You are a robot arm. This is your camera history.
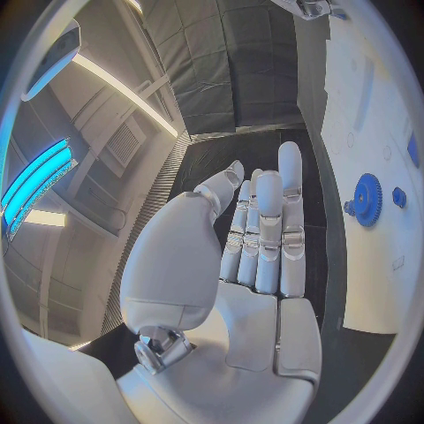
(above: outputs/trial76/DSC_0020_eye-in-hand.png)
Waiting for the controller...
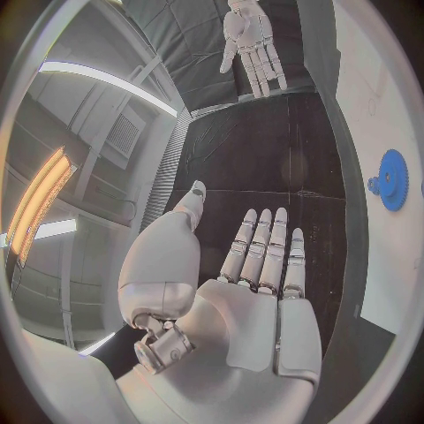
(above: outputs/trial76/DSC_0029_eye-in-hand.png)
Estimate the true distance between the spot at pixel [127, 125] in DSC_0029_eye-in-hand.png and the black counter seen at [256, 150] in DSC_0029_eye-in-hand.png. Approx. 66.0 in.
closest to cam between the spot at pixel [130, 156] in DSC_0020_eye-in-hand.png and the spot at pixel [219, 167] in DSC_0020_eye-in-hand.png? The spot at pixel [219, 167] in DSC_0020_eye-in-hand.png.
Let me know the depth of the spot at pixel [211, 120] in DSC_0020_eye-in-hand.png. Approx. 41.3 in.
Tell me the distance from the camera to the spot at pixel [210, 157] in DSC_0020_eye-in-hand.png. Approx. 42.3 in.
